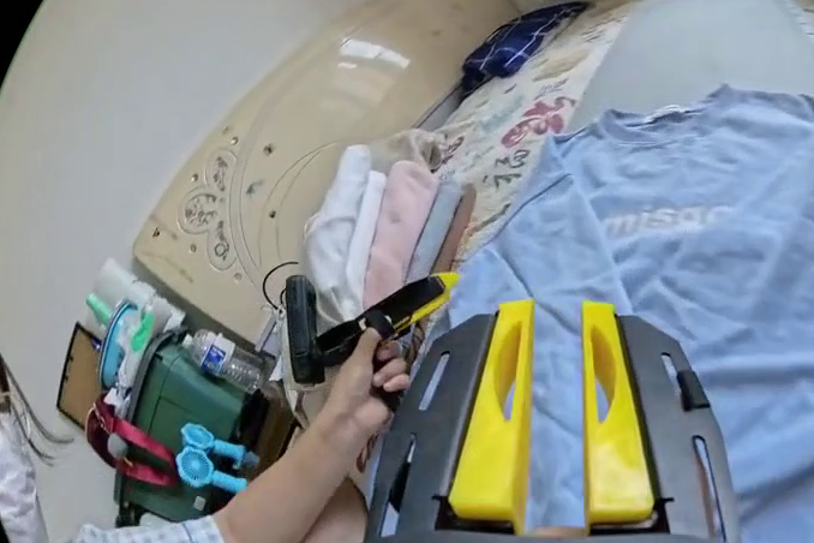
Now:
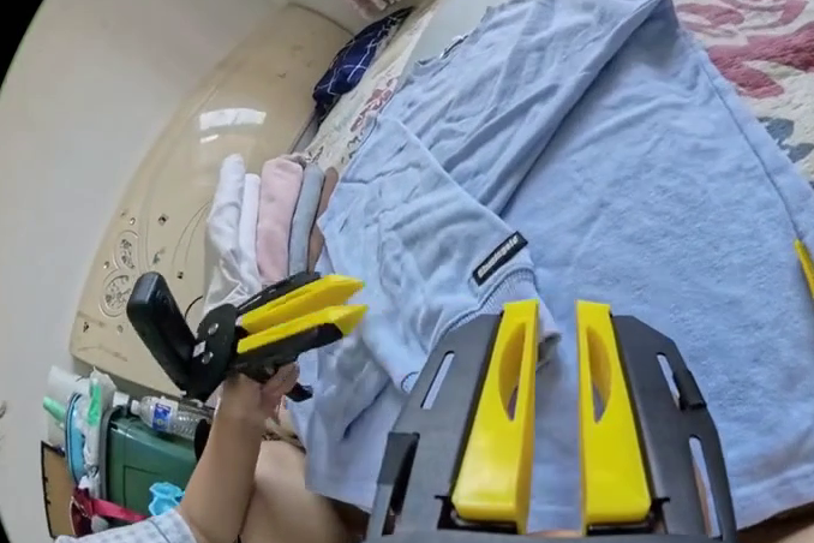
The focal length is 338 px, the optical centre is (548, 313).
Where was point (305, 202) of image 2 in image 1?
[433, 230]
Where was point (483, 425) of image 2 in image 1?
moved
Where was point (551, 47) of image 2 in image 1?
out of view
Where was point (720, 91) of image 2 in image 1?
out of view
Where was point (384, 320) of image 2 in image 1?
out of view
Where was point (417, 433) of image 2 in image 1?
on the gripper
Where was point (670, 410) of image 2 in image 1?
on the gripper
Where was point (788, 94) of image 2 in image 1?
out of view
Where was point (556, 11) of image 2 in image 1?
out of view
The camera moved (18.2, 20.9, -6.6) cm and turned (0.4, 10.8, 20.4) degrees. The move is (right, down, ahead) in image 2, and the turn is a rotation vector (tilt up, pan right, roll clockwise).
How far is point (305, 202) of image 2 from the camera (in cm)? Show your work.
Match in image 1: (433, 230)
Lens distortion: too large to triangulate
Depth ≈ 63.9 cm
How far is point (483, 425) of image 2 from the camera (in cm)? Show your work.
Match in image 1: it moved, so can't triangulate
Depth ≈ 7.5 cm
